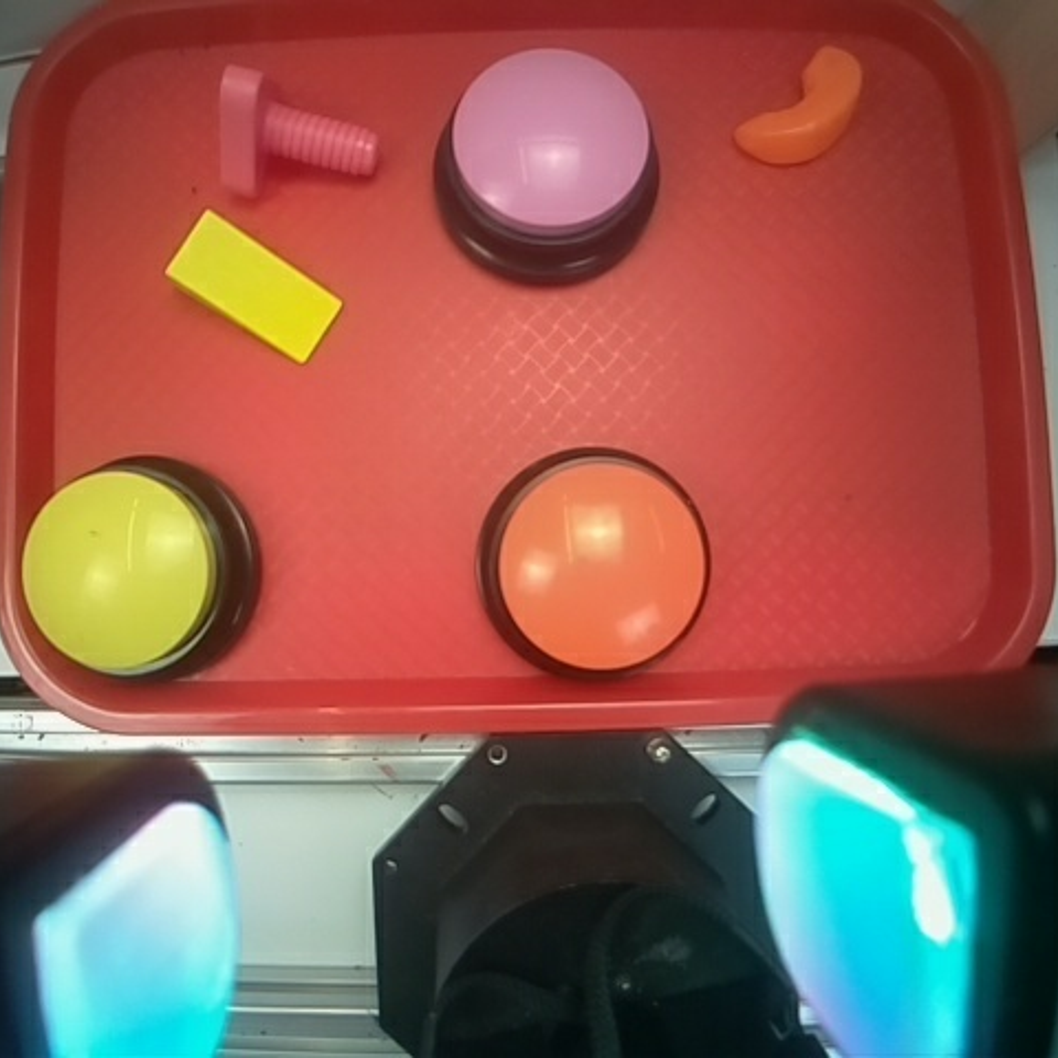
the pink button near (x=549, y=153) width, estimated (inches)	2.8
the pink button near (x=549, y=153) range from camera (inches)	9.9
